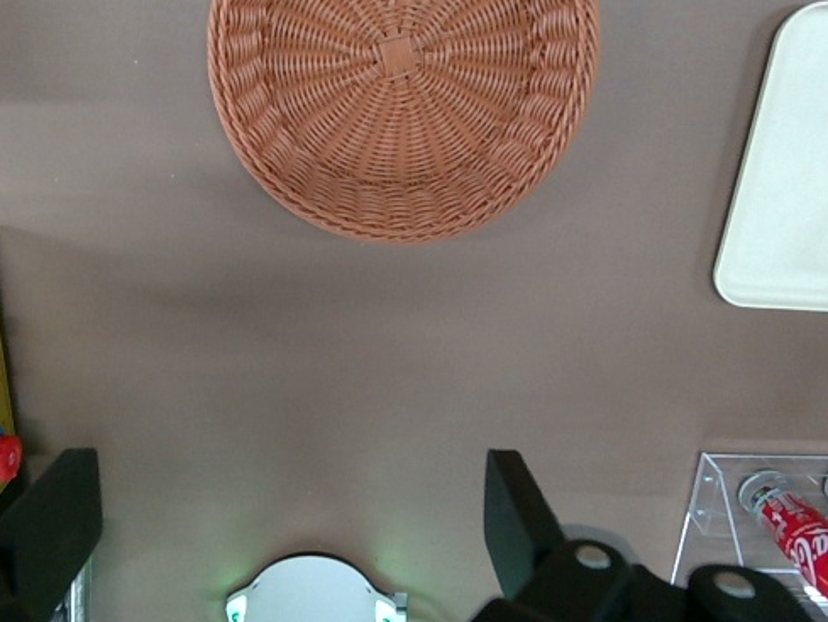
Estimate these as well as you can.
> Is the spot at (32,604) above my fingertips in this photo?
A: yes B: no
B
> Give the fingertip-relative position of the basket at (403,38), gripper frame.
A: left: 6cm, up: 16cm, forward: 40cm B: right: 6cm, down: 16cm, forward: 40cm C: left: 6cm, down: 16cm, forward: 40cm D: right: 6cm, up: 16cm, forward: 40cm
D
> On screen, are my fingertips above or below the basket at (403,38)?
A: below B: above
A
